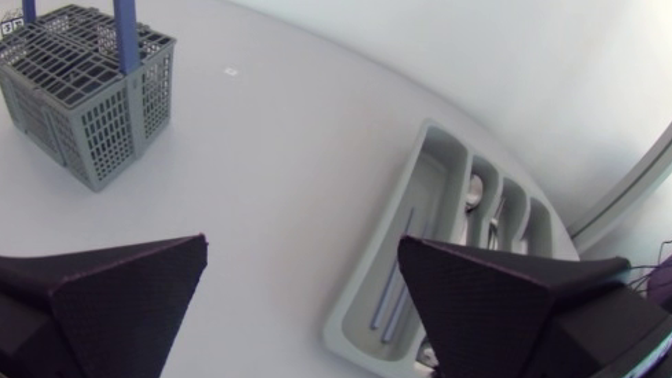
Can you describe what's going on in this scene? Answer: A robot gripper's dark fingers hover over a pale, smooth surface. A grey lattice basket with a blue handle sits at the upper left, and a grey cutlery tray holding some utensils lies on the right. A white wall or panel curves behind them.
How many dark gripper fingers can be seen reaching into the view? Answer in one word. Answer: Two
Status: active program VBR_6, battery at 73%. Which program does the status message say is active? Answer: Program VBR_6
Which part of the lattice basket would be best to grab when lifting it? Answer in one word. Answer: Handle
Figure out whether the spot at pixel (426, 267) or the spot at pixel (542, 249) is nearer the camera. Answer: The spot at pixel (426, 267).
